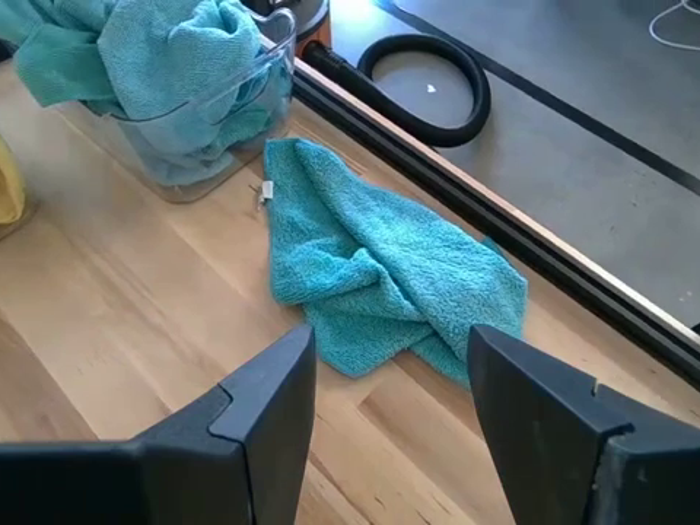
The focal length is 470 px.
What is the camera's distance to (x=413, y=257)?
0.365m

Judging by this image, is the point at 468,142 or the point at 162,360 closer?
the point at 162,360

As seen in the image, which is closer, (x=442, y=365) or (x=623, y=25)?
(x=442, y=365)

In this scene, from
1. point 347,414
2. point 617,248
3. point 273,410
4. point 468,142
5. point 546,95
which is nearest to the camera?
point 273,410

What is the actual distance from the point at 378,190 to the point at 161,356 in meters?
0.224

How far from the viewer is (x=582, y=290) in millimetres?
371

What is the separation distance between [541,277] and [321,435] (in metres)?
0.218

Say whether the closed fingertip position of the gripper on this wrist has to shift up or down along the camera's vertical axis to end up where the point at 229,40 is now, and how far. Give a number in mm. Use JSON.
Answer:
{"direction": "up", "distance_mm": 183}

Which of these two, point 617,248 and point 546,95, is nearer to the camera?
point 617,248

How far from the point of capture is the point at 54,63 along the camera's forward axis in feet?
1.163

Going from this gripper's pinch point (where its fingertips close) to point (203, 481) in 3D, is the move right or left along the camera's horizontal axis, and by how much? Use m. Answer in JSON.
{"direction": "left", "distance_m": 0.025}

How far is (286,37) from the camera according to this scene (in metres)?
0.408

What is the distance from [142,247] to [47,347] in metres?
0.101

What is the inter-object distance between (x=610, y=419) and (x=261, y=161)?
41.4 centimetres

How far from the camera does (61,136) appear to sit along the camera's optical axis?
1.475 feet

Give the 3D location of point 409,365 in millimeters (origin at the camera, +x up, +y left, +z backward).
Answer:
(-76, -44, -349)

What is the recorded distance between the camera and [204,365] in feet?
1.126

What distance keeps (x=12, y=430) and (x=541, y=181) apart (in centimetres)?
157.6

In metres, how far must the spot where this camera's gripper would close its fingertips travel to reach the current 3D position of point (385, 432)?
0.237

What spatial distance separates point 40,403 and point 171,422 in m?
0.332

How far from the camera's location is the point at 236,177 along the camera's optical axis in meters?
0.432

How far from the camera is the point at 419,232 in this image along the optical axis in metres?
0.390

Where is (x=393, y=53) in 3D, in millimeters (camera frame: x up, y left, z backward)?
(834, -172, -1880)

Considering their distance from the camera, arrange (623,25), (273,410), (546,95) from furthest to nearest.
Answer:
1. (623,25)
2. (546,95)
3. (273,410)

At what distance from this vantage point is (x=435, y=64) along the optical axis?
1856 mm

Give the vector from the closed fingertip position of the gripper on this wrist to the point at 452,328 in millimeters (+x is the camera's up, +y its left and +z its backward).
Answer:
(-28, -61, -223)

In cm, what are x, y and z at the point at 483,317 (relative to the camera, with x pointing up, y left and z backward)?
(-3.9, -9.6, -33.9)
